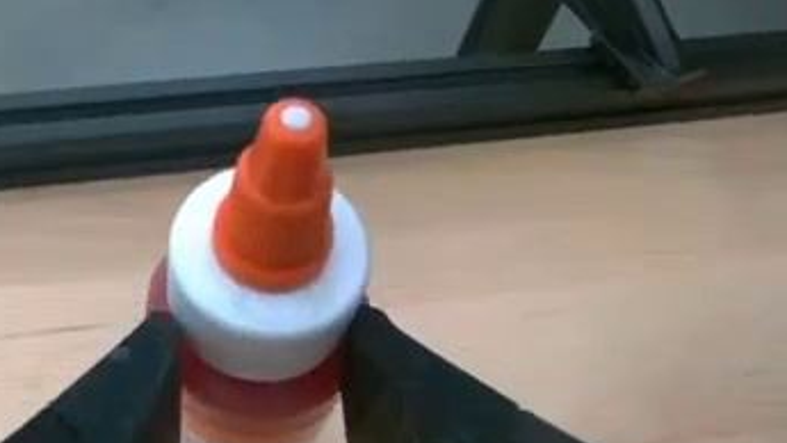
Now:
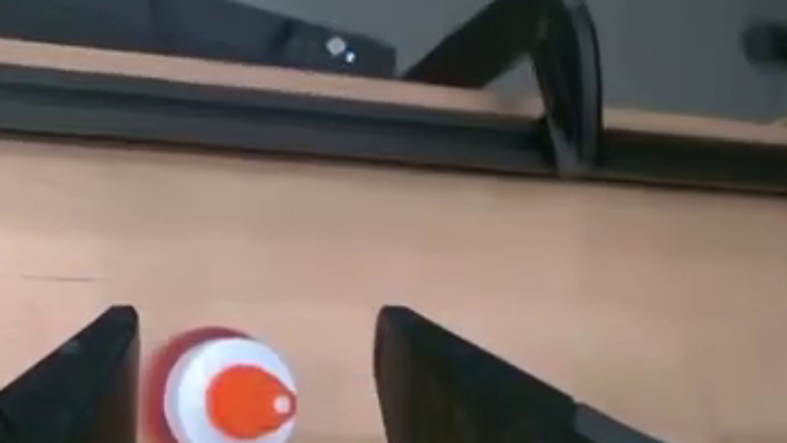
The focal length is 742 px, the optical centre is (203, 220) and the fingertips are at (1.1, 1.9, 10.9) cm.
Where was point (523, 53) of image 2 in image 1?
[559, 4]
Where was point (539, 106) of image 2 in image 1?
[589, 38]
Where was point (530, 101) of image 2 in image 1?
[574, 34]
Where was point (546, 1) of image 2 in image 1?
out of view
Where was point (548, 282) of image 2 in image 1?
[697, 229]
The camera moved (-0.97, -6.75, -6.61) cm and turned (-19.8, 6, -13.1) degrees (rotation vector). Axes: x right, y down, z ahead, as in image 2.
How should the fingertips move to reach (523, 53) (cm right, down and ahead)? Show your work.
Match in image 1: (559, 4)
Lens distortion: small
Without the rotation = (559, 4) rotated by (19.8, -6, 13.1) degrees = (588, -201)
Parallax in y = -201 - 53 = -254 px
Pixels from centre = -201 - 220 = -421 px
Depth = (focal length * move down - pixels from centre * move ahead) / parallax = (742 * (-6.75) - (-421) * (-6.61)) / (-254) = (-5008.5 - 2782.81) / (-254) = -7791.31 / (-254) = 30.7 cm
Right of the camera ~ 13.4 cm
Down from the camera ~ -6.9 cm
From the fingertips = (right, down, depth) - fingertips = (13.4, -6.9, 30.7) - (1.1, 1.9, 10.9) = (12.3, -8.8, 19.8) cm
Between the fingers? no
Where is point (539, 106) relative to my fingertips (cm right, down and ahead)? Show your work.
Match in image 1: (589, 38)
Lens distortion: small
Without the rotation = (589, 38) rotated by (19.8, -6, 13.1) degrees = (602, -152)
Parallax in y = -152 - 106 = -258 px
Pixels from centre = -152 - 220 = -372 px
Depth = (focal length * move down - pixels from centre * move ahead) / parallax = (742 * (-6.75) - (-372) * (-6.61)) / (-258) = (-5008.5 - 2458.92) / (-258) = -7467.42 / (-258) = 28.9 cm
Right of the camera = (x - centre x) * depth / focal length = (539 - 203) * 28.9 / 742 = 13.1 cm
Down from the camera = (y - centre y) * depth / focal length = (106 - 220) * 28.9 / 742 = -4.4 cm
From the fingertips = (right, down, depth) - fingertips = (13.1, -4.4, 28.9) - (1.1, 1.9, 10.9) = (12.0, -6.3, 18.0) cm
Between the fingers? no
